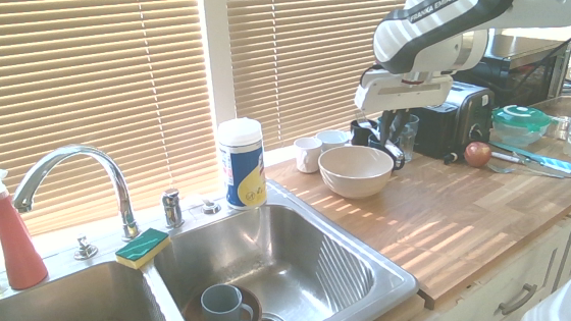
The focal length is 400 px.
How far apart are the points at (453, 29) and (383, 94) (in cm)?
28.4
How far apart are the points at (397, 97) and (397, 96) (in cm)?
0.2
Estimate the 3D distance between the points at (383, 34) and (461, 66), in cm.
14.1
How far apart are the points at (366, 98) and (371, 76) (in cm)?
4.2
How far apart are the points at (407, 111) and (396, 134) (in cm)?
6.0
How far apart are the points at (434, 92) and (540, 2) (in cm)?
39.3
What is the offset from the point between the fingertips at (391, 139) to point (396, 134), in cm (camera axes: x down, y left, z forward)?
-1.1, -0.5, -2.0
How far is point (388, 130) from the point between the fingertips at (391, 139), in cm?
2.7
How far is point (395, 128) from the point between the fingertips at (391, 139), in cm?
3.9
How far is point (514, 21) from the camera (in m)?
0.47
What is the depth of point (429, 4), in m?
0.54
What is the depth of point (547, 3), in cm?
42.9
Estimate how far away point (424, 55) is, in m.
0.61
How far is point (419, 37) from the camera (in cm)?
56.5
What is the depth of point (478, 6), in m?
0.47
